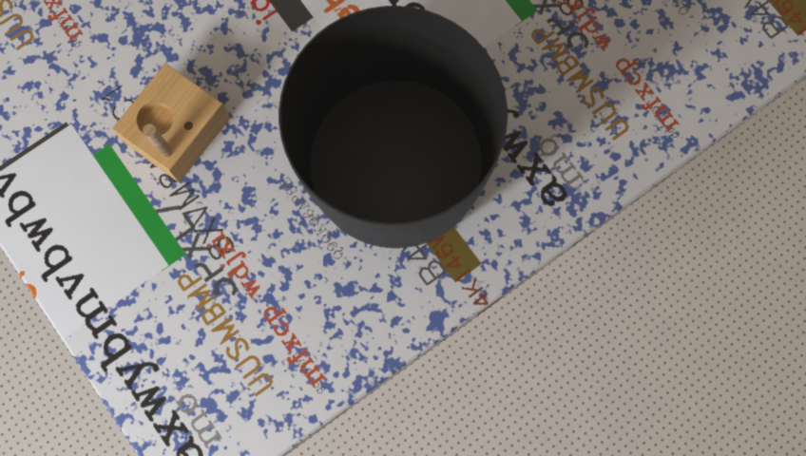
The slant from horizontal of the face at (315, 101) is 85 degrees.
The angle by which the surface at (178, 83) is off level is 0 degrees.
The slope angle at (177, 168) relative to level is 89 degrees.
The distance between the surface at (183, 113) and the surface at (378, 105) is 0.16 m.
